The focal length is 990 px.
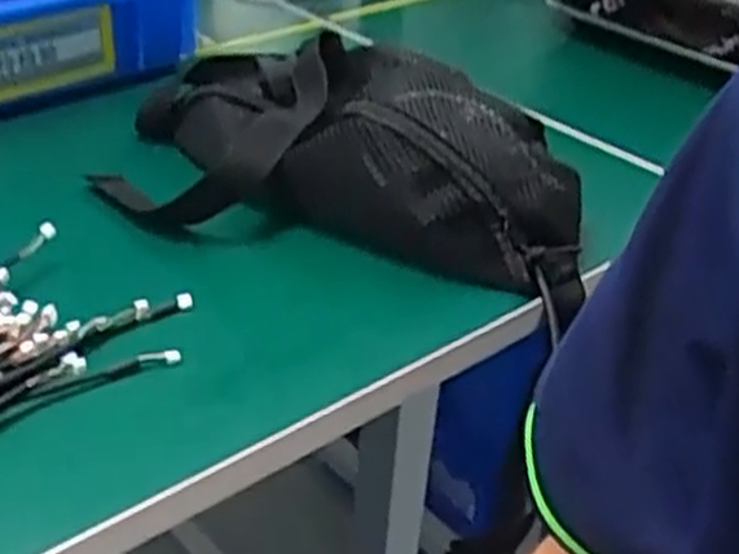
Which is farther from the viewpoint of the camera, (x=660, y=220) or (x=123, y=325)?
(x=123, y=325)

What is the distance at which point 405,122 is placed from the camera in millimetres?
519

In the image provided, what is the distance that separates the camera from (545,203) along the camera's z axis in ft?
1.716

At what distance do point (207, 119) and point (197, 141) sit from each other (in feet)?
0.049

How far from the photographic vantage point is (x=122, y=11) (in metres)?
0.705

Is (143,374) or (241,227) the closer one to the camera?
(143,374)

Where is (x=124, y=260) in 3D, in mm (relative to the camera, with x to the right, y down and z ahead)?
(-129, -9, 521)

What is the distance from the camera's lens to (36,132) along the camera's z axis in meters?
0.669

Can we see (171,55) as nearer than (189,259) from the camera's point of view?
No

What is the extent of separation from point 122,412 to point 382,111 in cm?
20.9

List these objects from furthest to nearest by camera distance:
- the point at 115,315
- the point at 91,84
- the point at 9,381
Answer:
the point at 91,84
the point at 115,315
the point at 9,381

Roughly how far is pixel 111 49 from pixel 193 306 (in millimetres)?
331

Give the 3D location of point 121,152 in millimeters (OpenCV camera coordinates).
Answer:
(-178, -89, 710)

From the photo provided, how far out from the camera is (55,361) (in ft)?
1.420

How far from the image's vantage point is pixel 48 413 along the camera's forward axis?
0.418 metres

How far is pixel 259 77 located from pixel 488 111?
0.149 meters

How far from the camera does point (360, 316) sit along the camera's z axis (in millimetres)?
482

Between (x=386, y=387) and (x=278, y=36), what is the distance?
16.52 inches

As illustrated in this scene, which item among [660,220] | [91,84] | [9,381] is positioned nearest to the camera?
[660,220]

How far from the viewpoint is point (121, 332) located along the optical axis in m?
0.463

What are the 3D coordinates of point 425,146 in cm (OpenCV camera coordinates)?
(2.8, -6.6, 51.1)

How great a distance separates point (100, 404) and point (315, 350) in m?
0.101

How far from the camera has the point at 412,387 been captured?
46.2cm
